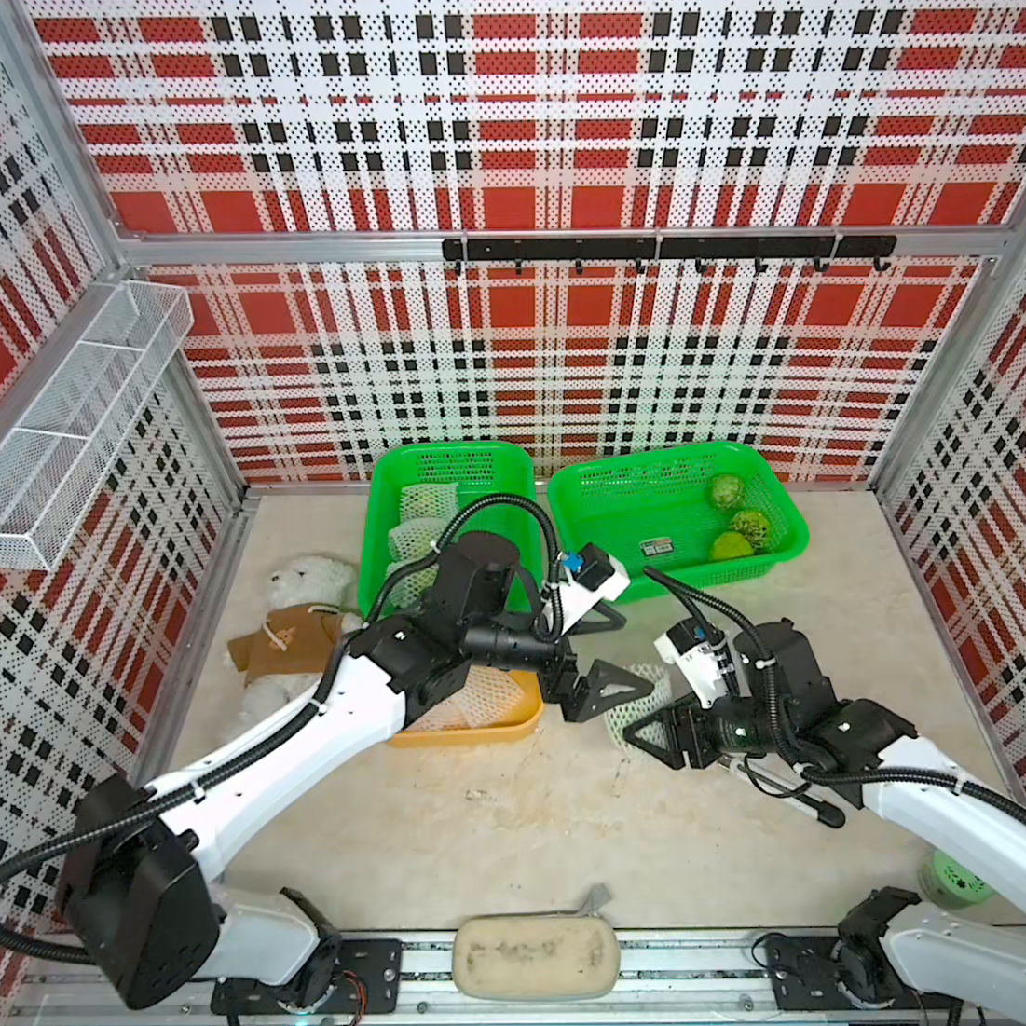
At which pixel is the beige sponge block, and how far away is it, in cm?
(510, 958), 72.2 cm
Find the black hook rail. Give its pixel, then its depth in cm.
(639, 250), 90.0 cm
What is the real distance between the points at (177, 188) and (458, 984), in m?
1.002
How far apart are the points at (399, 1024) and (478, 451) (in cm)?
81.9
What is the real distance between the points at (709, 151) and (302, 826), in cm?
98.5
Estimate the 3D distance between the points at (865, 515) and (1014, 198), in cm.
50.8
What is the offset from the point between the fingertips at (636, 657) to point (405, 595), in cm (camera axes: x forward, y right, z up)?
-7.6, -22.0, 6.7
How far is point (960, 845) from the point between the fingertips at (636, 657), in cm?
30.2
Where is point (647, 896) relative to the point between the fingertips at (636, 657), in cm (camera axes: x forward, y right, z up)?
11.4, 3.0, -30.0
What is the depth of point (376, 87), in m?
0.784
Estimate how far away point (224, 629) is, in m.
1.047
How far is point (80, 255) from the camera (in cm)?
86.9
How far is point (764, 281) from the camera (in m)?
0.988
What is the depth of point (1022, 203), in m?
0.873
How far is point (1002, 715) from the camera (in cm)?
96.9
